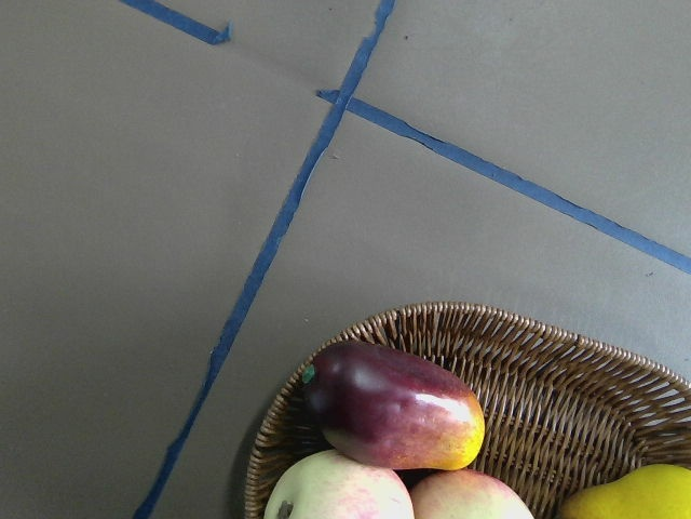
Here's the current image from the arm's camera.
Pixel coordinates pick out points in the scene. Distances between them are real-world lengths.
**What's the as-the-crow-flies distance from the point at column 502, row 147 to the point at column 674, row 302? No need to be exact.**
6 inches

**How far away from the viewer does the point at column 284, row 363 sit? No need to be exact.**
13 inches

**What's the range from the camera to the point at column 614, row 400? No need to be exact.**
13 inches

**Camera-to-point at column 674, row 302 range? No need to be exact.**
14 inches

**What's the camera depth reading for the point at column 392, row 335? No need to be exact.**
12 inches

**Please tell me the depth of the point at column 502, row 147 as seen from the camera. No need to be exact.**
13 inches

